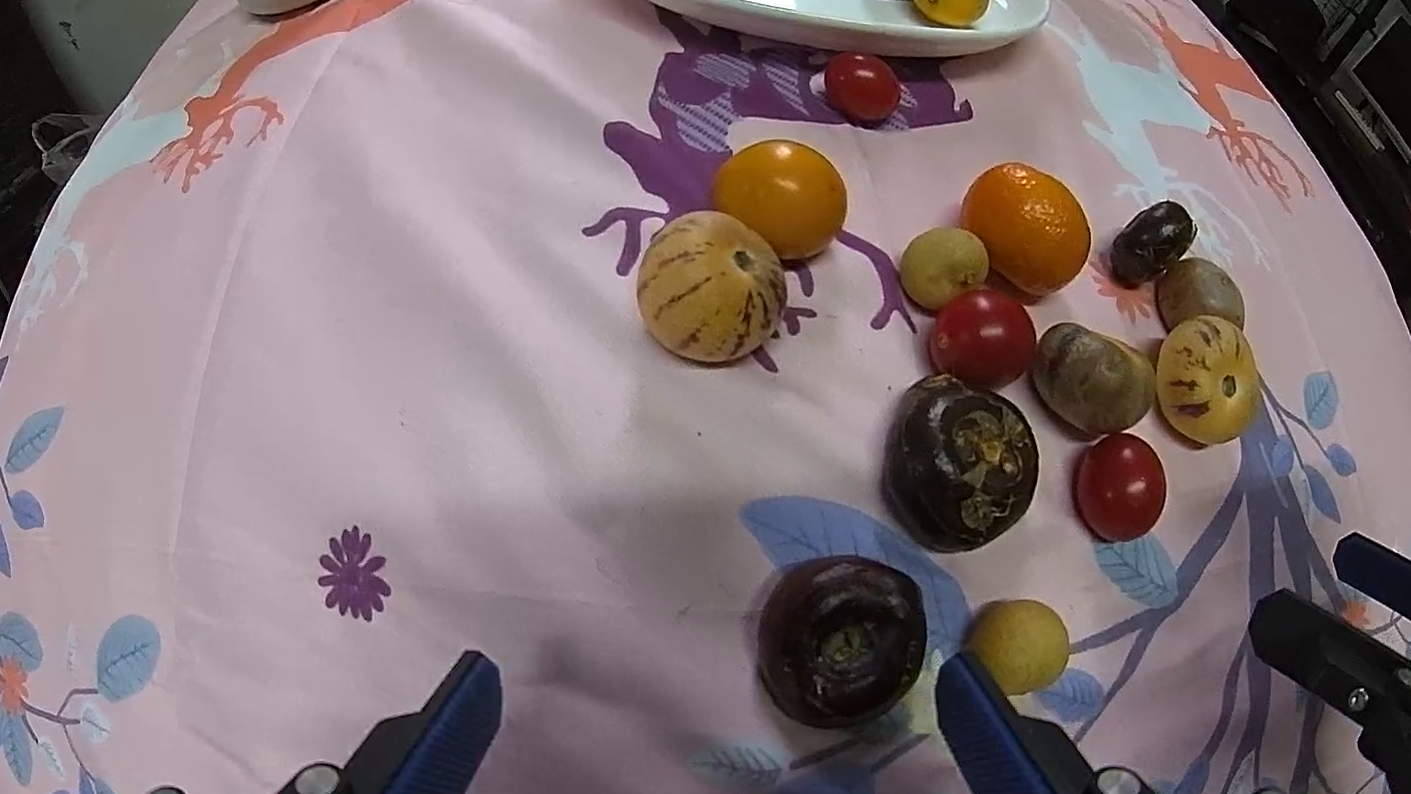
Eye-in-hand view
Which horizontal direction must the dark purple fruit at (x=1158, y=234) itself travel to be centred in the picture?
left
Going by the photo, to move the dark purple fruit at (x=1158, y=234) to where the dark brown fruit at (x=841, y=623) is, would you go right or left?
left
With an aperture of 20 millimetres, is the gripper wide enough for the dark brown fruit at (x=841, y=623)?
no
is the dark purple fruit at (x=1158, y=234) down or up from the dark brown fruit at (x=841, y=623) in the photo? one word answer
up
